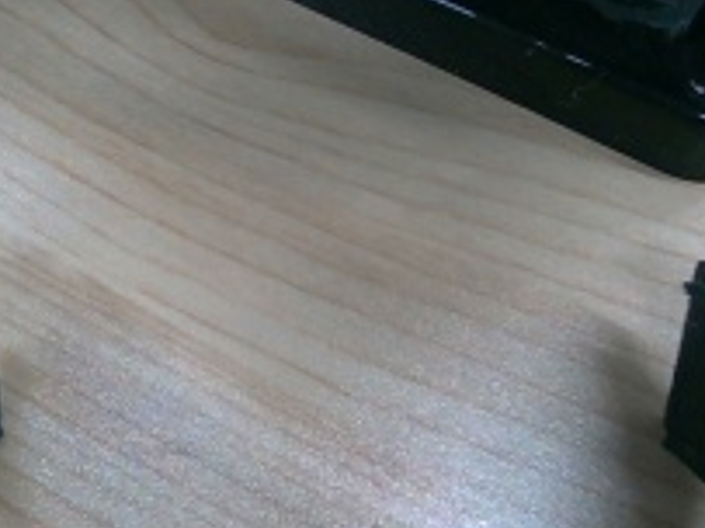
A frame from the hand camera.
[INFO] depth of the spot at pixel (338, 43): 129 millimeters
[INFO] depth of the spot at pixel (359, 185): 116 millimeters
[INFO] depth of the spot at pixel (345, 439): 99 millimeters
[INFO] depth of the spot at pixel (126, 237): 109 millimeters
[INFO] depth of the spot at pixel (26, 380): 98 millimeters
[INFO] depth of the spot at pixel (612, 29): 117 millimeters
[INFO] point-to-point distance the spot at pixel (550, 175)–the spot at pixel (338, 43): 41 millimeters
[INFO] direct distance the spot at pixel (359, 185)–the spot at pixel (612, 29): 44 millimeters
